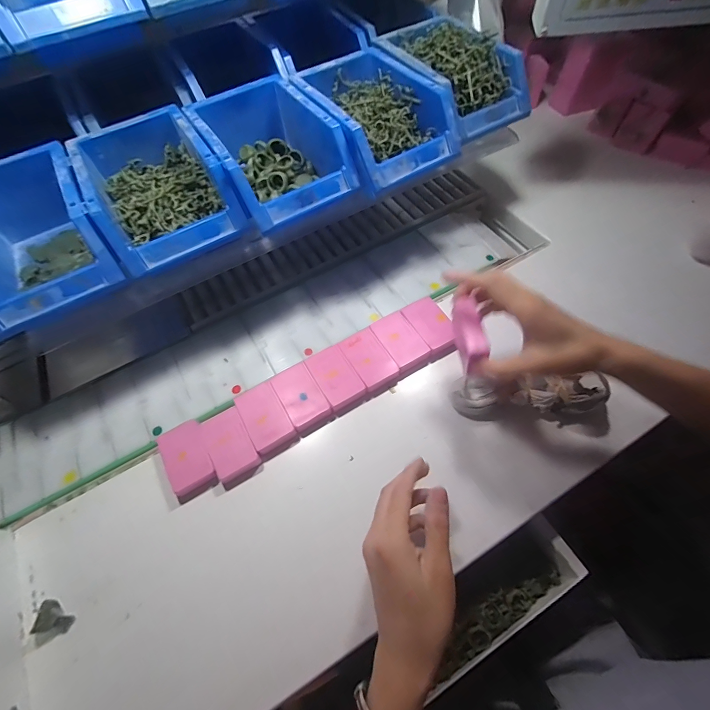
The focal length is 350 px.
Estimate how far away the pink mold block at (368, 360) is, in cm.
42.2
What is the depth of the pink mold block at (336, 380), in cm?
41.2
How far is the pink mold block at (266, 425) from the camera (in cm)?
39.3
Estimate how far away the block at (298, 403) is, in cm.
40.4
